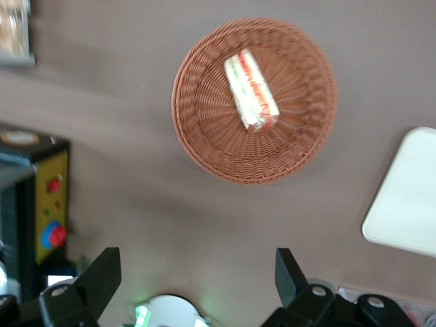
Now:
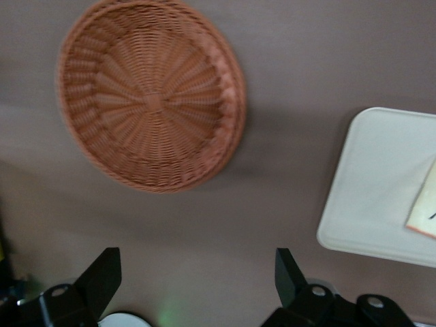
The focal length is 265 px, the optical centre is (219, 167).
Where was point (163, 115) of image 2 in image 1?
hidden
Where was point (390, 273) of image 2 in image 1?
[414, 264]
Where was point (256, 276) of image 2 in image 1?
[302, 264]
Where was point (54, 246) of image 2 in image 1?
[116, 229]
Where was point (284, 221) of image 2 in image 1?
[335, 215]
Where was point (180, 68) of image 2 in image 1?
[278, 81]
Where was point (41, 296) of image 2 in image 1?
on the gripper
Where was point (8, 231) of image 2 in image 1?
[73, 212]
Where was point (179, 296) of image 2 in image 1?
[228, 280]
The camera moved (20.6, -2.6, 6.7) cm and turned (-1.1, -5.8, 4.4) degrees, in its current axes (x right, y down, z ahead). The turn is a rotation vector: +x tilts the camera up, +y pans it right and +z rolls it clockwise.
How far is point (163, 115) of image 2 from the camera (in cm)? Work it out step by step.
Same point in image 1: hidden, so can't triangulate
Depth ≈ 44.0 cm
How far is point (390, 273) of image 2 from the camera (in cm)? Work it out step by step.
Same point in image 1: (414, 264)
Lens distortion: small
Corrected for the turn = (414, 264) rotated by (1.1, 5.8, -4.4) degrees = (465, 249)
Shift in x = 465 − 390 = 75 px
Pixels from centre = 465 − 219 = 246 px
Depth = (focal length × move right − pixels from centre × move ahead) ÷ shift = (265 × 20.6 − 246 × 6.7) ÷ 75 = (5459 − 1648.2) ÷ 75 = 3810.8 ÷ 75 = 50.8 cm
